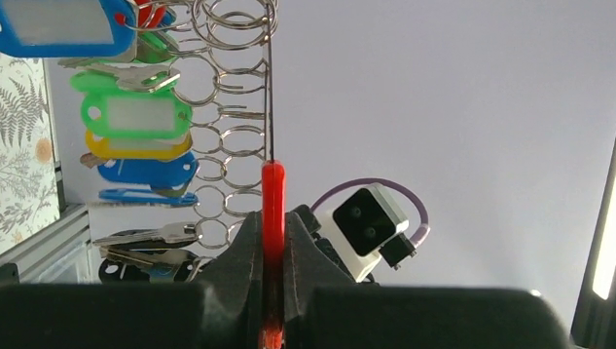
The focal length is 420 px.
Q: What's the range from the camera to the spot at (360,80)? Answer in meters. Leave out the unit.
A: 0.713
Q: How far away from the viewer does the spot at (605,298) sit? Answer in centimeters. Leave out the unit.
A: 245.1
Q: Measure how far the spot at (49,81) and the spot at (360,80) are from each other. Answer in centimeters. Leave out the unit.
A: 52.3
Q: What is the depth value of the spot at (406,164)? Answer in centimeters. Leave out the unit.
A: 75.4
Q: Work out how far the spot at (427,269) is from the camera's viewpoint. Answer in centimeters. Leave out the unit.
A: 81.3
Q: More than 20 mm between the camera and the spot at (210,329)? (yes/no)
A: Yes
